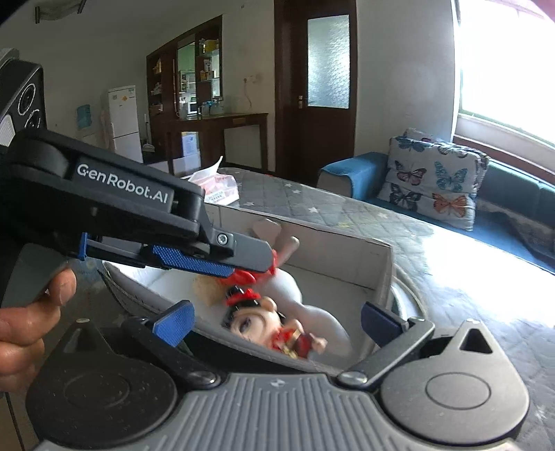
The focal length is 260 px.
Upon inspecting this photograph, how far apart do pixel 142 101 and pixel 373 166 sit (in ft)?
13.08

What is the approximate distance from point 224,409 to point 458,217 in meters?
1.49

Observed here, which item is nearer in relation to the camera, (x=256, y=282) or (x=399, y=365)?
(x=399, y=365)

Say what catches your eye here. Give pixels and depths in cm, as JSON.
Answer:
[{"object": "red outfit", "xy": [283, 339], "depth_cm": 19.2}, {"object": "box", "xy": [347, 253], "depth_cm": 30.6}]

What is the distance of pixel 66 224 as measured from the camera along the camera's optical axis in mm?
81

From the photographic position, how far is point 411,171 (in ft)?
4.38

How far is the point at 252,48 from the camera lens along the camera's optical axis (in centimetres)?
209.0

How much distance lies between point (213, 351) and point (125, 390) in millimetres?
145

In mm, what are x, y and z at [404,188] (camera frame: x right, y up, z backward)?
(752, 305, -1350)

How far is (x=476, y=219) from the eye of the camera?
1.21m

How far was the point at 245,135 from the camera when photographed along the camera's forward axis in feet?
8.36

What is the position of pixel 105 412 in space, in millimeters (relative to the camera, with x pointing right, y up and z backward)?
(-36, -37, -37)

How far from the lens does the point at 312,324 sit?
0.706 feet

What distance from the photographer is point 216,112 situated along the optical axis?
7.940 ft

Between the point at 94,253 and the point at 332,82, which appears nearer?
the point at 94,253

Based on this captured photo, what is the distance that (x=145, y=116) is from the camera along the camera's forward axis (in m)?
3.60

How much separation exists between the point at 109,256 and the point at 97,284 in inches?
9.36

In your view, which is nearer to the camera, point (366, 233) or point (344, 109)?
point (366, 233)
